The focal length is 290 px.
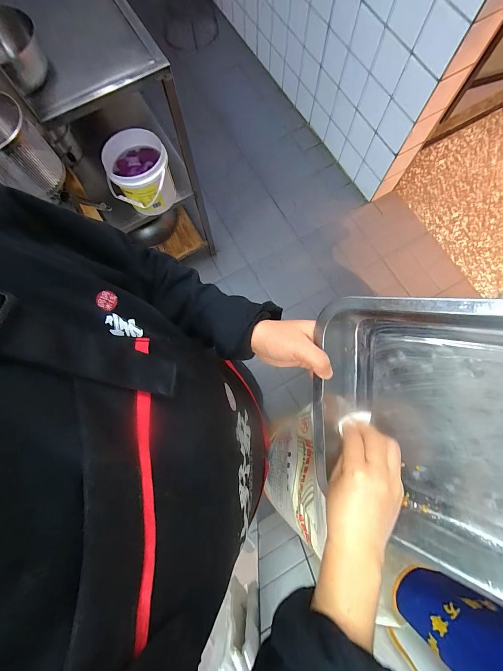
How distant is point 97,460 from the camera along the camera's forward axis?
0.180 m

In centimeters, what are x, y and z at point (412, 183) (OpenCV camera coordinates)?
(92.3, -87.4, 166.6)

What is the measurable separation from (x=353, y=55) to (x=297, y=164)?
45.5cm

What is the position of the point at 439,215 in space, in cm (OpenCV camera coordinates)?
(104.0, -66.5, 160.4)

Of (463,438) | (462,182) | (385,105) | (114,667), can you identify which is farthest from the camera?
(462,182)

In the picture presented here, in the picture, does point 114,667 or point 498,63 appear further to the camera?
point 498,63

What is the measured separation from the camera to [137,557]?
184 mm

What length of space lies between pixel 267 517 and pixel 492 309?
119.2 centimetres

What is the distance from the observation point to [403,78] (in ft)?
3.469

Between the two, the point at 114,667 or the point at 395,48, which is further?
the point at 395,48

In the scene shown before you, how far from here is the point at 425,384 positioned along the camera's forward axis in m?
0.286

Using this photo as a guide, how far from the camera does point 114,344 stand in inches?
8.69

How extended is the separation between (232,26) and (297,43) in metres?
0.571

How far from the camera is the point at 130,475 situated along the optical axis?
19.4 cm

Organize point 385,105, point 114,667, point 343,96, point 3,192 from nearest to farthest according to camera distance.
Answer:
point 114,667 → point 3,192 → point 385,105 → point 343,96

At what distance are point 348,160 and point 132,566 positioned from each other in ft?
5.697

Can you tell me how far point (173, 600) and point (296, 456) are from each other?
526mm

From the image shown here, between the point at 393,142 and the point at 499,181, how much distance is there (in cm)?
92.0

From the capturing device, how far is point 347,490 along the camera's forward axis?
0.271 metres

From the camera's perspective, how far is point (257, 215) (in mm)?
1546

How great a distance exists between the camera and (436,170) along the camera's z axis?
5.505 ft

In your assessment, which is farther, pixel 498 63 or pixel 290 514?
pixel 498 63

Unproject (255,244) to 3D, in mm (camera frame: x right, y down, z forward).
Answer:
(19, -482, 1536)
